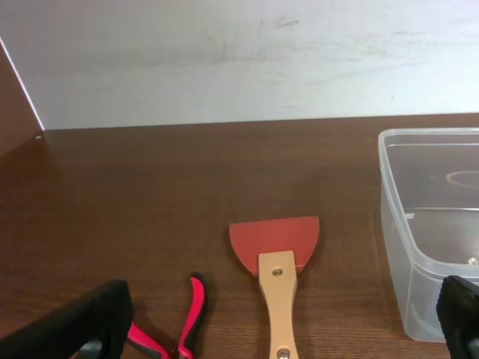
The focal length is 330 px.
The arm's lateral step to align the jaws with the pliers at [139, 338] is 0.116 meters to the left.
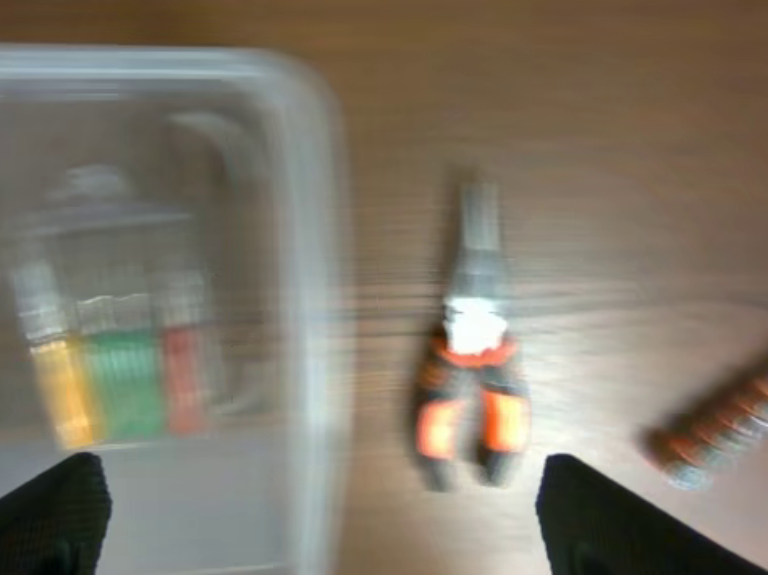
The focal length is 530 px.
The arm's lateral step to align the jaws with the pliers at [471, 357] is 0.072 meters to the right.
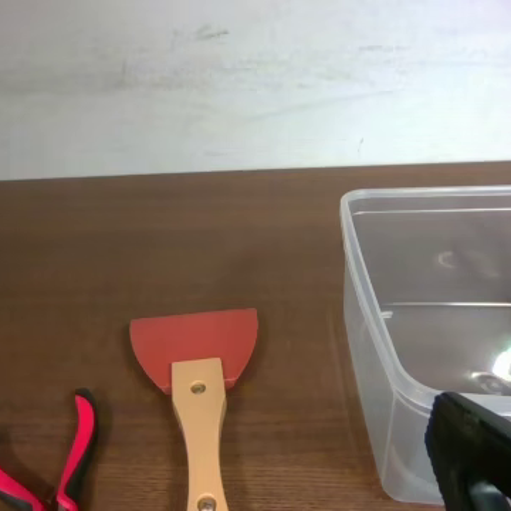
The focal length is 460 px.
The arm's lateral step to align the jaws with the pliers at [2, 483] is 0.116 meters to the left.
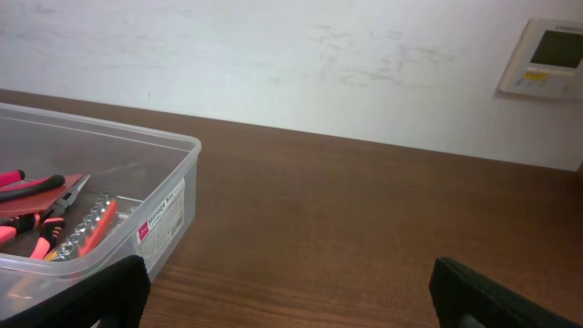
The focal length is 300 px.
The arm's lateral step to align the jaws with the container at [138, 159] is 0.176 meters to the left.
